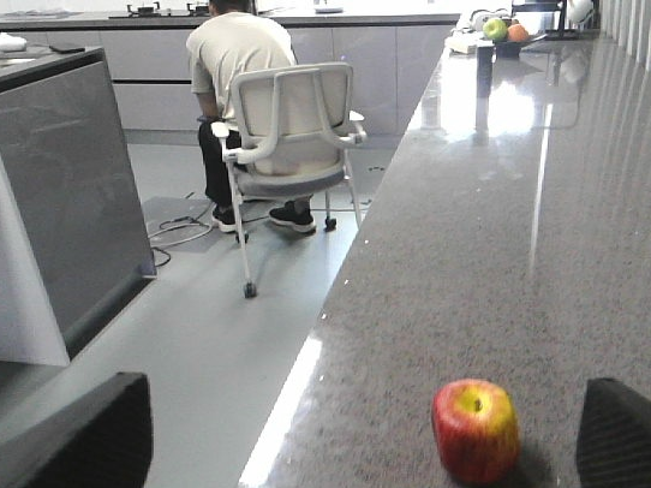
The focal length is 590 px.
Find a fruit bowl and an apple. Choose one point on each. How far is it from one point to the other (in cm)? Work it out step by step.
Fruit bowl: pixel (507, 29), depth ≈ 217.9 cm
Apple: pixel (475, 430), depth ≈ 43.8 cm
Offset in the image plane ≈ 108.5 cm
Depth offset = 217.9 − 43.8 = 174.1 cm
Straight-line distance = √(offset in the image plane² + depth offset²) = √(108.5² + 174.1²) = 205.1 cm
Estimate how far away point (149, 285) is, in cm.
256.6
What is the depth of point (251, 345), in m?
2.140
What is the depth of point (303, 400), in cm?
56.8
